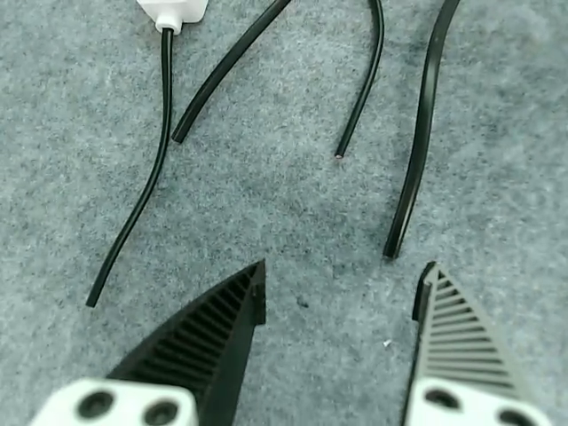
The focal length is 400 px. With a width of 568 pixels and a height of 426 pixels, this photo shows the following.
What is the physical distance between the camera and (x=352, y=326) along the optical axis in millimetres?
145

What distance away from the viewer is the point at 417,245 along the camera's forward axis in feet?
0.482

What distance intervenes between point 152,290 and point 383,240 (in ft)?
0.304

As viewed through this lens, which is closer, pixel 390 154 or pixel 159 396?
pixel 159 396

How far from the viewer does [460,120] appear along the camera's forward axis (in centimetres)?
15.6

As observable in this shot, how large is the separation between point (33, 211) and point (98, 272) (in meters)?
0.045

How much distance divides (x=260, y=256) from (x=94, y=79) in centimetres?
11.8

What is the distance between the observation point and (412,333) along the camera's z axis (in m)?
0.141

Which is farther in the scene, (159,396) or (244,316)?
(244,316)

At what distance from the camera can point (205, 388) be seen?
0.272 ft

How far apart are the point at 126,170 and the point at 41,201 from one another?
0.136 ft

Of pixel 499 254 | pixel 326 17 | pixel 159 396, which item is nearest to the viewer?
pixel 159 396

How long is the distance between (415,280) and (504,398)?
6.9cm

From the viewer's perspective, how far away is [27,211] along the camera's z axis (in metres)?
0.180

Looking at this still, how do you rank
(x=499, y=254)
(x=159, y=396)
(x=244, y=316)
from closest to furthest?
(x=159, y=396) < (x=244, y=316) < (x=499, y=254)

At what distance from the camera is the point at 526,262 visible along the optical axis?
0.455 feet

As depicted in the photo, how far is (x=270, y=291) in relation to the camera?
15.3cm

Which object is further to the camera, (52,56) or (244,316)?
(52,56)

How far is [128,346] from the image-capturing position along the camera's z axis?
6.29 inches

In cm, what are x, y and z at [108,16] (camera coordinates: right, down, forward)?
(-8.2, -9.4, 19.9)

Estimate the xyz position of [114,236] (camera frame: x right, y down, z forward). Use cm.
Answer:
(-6.8, 1.2, 17.0)

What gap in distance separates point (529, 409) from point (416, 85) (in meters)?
0.124

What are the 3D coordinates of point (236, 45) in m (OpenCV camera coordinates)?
(-0.017, -0.068, 0.170)
